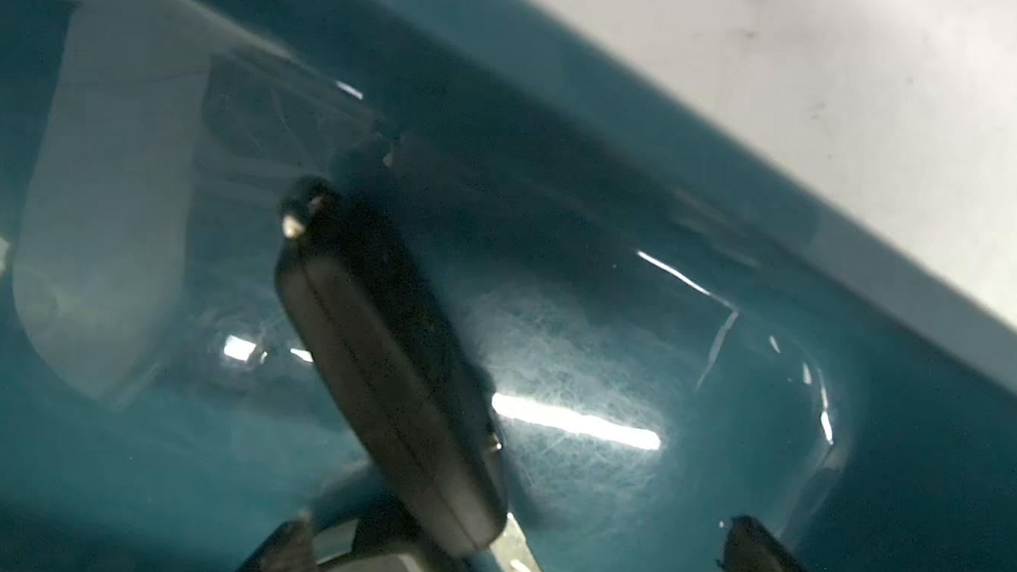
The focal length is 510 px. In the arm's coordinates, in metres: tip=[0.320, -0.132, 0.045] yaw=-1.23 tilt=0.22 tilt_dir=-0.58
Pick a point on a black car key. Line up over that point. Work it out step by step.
Black car key: pixel (371, 324)
Going straight down, the gripper lands at: (489, 441)
Gap right in the image ≈ -0.020 m
Gap up in the image ≈ 0.044 m
Image right, in the arm's axes = (cos(yaw), sin(yaw)) = (cos(-1.23), sin(-1.23)) = (0.334, -0.942)
Image up, in the arm's axes = (-sin(yaw), cos(yaw)) = (0.942, 0.334)
Move = gap right * image right + gap up * image up = -0.020 * (0.334, -0.942) + 0.044 * (0.942, 0.334) = (0.035, 0.034) m
Target = tip + move = (0.320, -0.132) + (0.035, 0.034) = (0.355, -0.098) m
Distance to move = sqrt(0.035^2 + 0.034^2) = 0.049 m
Already lined up (within 0.02 m)? 0.049 >= 0.02, so no
